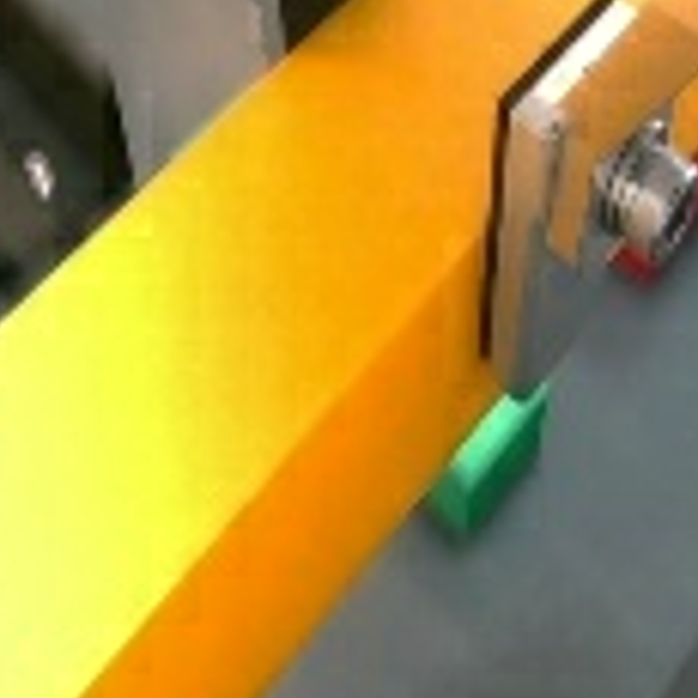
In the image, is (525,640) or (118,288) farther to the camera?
(525,640)

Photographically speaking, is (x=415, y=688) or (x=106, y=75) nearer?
(x=415, y=688)

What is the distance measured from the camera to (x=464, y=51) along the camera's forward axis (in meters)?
0.15

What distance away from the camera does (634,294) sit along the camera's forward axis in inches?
15.66

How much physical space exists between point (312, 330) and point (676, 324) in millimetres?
299

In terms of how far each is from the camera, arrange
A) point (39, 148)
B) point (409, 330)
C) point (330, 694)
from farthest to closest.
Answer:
point (39, 148), point (330, 694), point (409, 330)

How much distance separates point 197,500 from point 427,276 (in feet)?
0.13

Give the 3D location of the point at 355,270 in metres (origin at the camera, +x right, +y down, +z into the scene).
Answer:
(0.001, -0.008, 0.130)

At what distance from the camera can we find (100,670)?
0.340 feet

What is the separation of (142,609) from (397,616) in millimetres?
234

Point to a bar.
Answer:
(482, 464)

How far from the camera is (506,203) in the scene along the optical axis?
12.5 cm

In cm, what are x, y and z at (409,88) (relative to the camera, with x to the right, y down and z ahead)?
(0.9, -3.0, 14.6)

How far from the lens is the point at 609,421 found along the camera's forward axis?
14.51 inches

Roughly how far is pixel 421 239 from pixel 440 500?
0.22m

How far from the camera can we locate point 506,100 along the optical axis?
122mm

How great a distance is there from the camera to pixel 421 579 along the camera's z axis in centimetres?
33.8

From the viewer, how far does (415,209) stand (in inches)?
5.30
